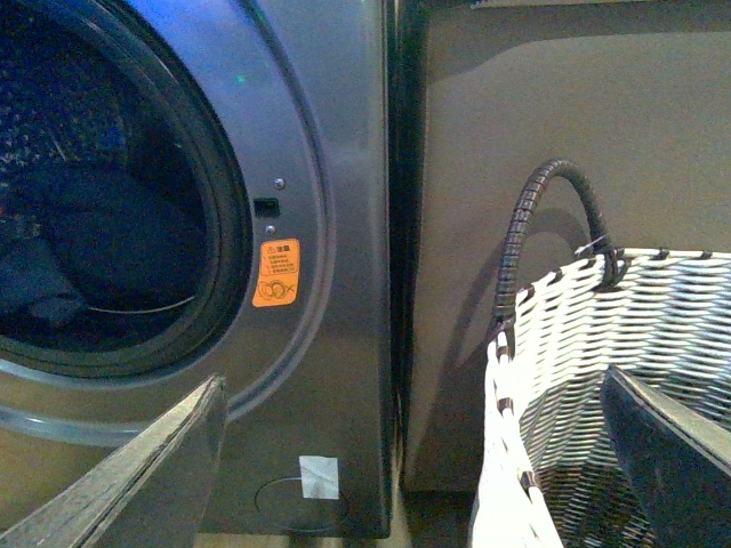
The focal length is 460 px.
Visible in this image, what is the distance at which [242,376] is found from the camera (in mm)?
414

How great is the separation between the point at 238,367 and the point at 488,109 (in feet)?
0.97

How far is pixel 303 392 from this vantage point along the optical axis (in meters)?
0.41

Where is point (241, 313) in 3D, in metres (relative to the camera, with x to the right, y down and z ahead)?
(-0.103, 0.028, 0.378)

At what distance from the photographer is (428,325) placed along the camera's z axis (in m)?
0.40

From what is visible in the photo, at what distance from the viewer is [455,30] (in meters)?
0.28

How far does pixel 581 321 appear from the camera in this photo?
345mm

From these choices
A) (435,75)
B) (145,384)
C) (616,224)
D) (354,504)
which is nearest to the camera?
(435,75)

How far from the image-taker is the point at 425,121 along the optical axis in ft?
1.03

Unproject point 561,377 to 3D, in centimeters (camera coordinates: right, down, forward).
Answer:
(16.1, 8.1, 37.3)

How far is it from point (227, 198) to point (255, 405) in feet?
0.67

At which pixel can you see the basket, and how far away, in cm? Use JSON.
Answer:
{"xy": [571, 331], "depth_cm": 34.6}

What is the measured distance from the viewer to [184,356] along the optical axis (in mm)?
419

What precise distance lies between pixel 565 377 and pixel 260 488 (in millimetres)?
337

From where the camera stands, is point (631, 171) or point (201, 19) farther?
point (631, 171)

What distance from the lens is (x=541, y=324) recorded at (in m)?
0.31

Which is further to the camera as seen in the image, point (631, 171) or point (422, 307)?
point (422, 307)

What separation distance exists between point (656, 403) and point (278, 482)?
18.47 inches
